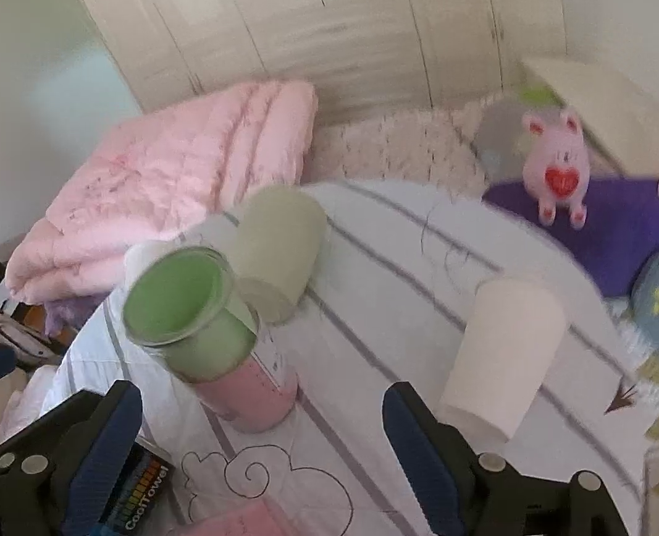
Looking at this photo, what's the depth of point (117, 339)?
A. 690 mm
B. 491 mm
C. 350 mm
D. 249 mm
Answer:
C
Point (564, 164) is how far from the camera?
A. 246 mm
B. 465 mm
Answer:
B
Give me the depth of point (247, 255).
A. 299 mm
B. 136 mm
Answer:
A
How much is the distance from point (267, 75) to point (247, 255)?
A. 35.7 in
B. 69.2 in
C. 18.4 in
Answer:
B
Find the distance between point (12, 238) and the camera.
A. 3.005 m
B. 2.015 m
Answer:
B
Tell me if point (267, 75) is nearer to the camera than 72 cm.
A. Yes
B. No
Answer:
B
